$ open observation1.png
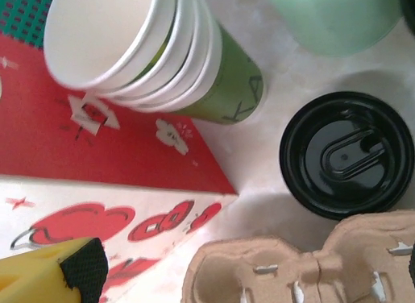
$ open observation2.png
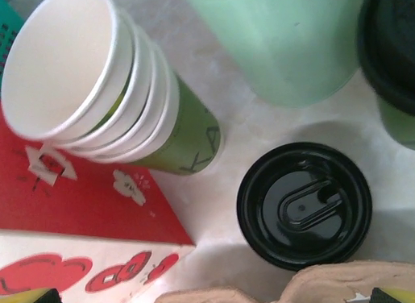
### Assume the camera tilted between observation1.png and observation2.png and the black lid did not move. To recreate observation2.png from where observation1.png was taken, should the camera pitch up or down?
up

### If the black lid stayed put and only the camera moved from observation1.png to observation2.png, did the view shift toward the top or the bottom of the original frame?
the top

